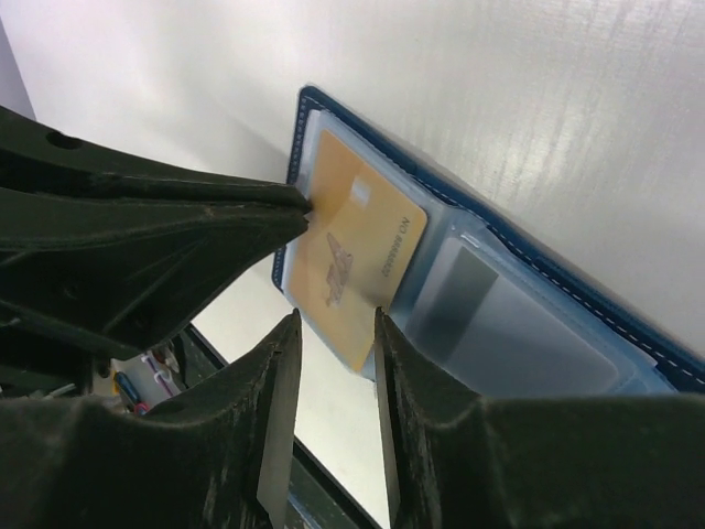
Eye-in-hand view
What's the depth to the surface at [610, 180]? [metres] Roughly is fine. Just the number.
0.10
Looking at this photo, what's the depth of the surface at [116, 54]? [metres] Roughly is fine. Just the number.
0.27
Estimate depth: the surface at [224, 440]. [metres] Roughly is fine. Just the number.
0.06
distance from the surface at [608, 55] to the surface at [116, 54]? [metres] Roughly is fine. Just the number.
0.29
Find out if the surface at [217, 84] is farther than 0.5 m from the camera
no
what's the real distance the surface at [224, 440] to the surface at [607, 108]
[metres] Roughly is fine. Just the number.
0.10
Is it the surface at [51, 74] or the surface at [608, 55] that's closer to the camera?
surface at [608, 55]
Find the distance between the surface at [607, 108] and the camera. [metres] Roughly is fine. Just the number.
0.09
